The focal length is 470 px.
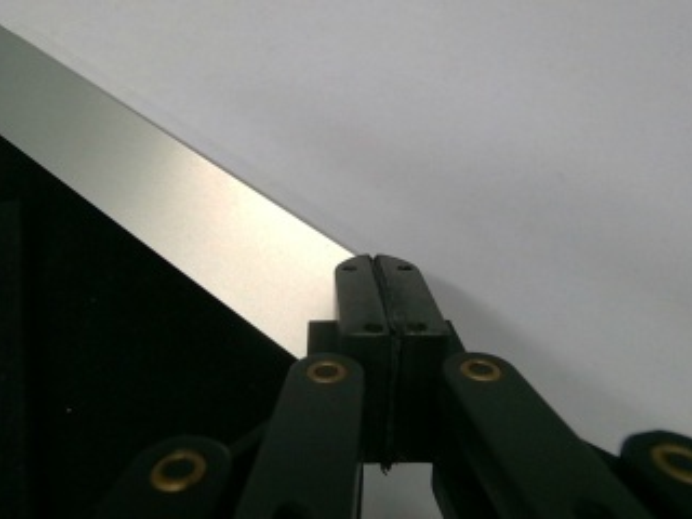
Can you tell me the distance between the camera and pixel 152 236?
0.125 metres

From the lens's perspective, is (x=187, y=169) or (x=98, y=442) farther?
(x=187, y=169)

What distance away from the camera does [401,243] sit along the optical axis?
0.122m

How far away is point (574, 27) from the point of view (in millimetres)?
145

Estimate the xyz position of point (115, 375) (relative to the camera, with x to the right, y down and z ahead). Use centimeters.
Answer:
(-5.5, 2.8, 11.1)

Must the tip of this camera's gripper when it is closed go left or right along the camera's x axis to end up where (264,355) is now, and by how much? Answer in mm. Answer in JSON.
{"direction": "left", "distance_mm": 25}

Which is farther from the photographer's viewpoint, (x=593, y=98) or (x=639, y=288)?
(x=593, y=98)

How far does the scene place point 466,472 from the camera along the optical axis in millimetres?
64

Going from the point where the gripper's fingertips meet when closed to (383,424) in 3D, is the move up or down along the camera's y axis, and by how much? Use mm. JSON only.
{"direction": "down", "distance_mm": 21}

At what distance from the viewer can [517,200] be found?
0.410ft

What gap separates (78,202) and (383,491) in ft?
0.361

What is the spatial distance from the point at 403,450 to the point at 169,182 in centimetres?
9.6

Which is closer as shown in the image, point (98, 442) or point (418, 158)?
point (98, 442)

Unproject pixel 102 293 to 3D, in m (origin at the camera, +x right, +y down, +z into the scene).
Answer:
(-0.063, 0.009, 0.119)

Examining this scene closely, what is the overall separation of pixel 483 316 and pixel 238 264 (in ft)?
0.204

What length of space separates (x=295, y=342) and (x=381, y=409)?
0.130ft

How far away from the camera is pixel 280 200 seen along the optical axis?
0.421 ft

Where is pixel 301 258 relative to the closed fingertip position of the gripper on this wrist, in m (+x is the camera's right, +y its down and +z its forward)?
(-0.017, -0.007, 0.008)

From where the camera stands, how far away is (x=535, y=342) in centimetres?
11.1

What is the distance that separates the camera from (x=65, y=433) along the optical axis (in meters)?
0.106

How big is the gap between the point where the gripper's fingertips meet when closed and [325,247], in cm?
1.7

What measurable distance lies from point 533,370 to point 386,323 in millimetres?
50

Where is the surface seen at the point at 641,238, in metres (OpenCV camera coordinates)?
(0.074, -0.005, 0.119)

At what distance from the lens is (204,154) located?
0.443 feet
